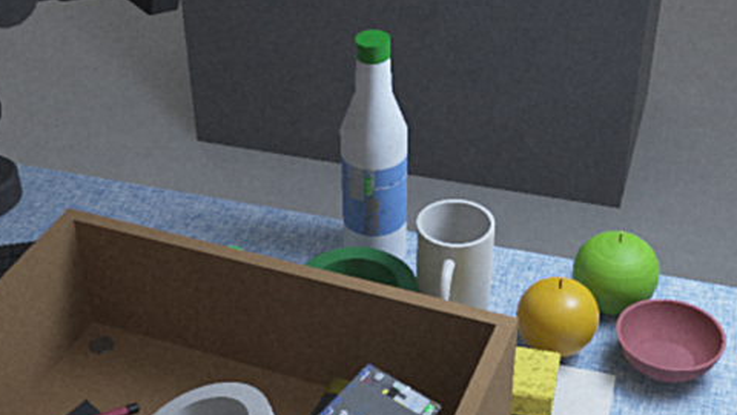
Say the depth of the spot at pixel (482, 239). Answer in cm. around 105 centimeters
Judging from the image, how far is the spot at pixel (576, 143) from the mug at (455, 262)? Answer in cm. around 121 centimeters
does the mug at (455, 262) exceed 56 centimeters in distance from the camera yep
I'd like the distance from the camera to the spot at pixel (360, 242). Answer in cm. around 117 centimeters
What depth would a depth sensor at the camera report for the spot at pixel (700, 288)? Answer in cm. around 116 centimeters
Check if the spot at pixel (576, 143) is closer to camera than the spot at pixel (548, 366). nope
